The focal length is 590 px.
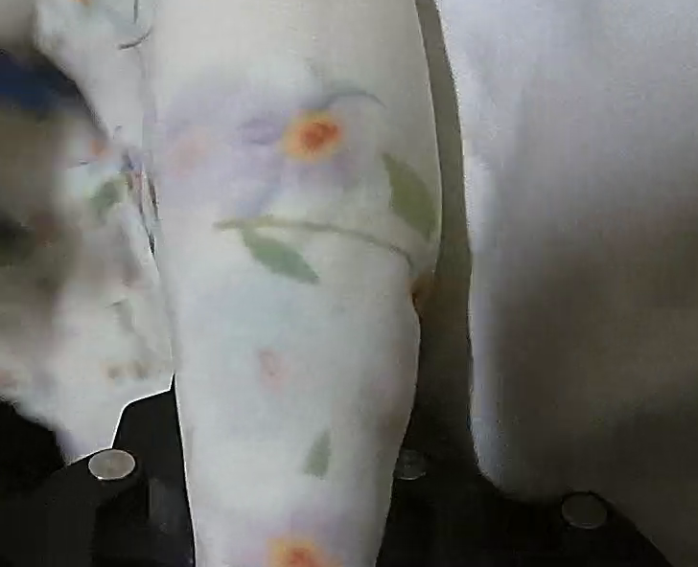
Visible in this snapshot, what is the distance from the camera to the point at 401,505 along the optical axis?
0.091 metres

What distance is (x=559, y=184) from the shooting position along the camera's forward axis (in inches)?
3.71

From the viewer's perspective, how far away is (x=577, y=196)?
0.092m

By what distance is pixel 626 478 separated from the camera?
9.0 cm

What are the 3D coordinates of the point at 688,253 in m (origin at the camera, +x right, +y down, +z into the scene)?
(0.052, -0.003, 0.079)

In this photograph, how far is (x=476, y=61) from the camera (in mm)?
104

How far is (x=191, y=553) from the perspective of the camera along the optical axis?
80mm

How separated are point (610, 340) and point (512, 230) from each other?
26 millimetres

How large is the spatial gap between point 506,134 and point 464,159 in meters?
0.011

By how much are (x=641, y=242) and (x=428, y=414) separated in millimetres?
58

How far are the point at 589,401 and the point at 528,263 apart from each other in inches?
1.04

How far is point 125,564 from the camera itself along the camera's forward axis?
76 mm

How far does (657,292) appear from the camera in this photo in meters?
0.084

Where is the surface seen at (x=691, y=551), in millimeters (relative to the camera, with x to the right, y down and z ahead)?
(58, 46, 80)

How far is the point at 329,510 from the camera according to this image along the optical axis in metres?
0.079

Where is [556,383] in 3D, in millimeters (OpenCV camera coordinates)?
(37, 18, 100)

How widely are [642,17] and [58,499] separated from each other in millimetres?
115

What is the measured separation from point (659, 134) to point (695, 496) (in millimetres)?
57
